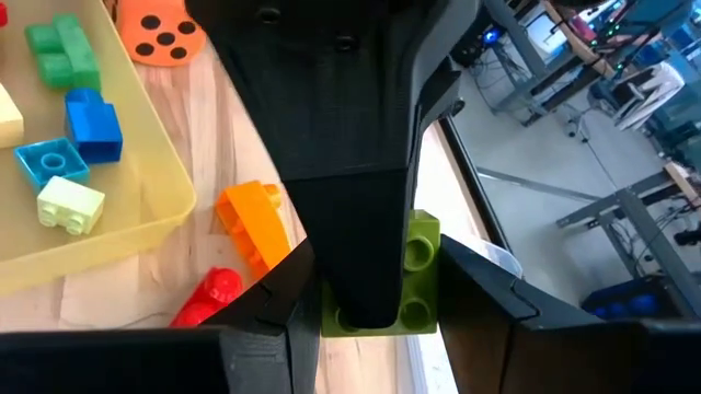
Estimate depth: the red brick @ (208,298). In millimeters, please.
About 259 mm
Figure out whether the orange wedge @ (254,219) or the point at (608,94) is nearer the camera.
The orange wedge @ (254,219)
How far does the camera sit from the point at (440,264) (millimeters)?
About 90 mm
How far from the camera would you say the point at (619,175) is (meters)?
About 3.973 m
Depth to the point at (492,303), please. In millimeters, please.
About 66 mm
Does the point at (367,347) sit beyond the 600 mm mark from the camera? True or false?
False
